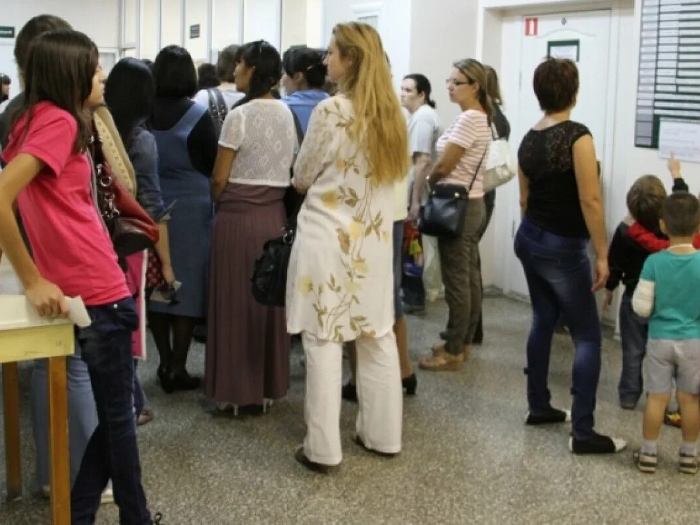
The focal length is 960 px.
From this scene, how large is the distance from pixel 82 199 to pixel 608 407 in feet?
8.26

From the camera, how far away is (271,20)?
7.45m

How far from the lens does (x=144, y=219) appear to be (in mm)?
2684

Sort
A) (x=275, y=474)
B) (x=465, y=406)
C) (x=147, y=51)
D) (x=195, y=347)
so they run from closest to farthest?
(x=275, y=474) < (x=465, y=406) < (x=195, y=347) < (x=147, y=51)

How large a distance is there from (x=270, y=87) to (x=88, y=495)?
174cm

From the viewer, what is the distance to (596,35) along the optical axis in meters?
5.33

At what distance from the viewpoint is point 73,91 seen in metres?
2.26

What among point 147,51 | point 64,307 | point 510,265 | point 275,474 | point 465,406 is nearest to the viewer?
point 64,307

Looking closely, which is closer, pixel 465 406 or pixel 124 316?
pixel 124 316

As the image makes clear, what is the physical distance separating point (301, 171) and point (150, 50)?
291 inches

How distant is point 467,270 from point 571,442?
118 centimetres

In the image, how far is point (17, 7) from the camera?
11.0 metres

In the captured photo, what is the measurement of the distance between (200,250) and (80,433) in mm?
1328

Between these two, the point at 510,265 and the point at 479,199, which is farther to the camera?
the point at 510,265

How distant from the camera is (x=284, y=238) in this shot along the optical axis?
3.29 meters

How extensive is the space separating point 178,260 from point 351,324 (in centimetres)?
108

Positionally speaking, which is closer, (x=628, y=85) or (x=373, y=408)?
(x=373, y=408)

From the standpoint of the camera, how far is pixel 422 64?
581 cm

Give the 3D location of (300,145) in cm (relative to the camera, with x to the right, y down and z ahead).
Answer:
(-19, -44, 365)

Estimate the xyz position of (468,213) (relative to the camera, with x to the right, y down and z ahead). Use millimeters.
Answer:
(541, -222, 4378)

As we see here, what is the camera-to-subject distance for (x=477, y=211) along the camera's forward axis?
440cm

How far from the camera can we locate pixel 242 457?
3.40 meters

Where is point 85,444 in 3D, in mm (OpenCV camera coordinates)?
(-764, 524, 2789)
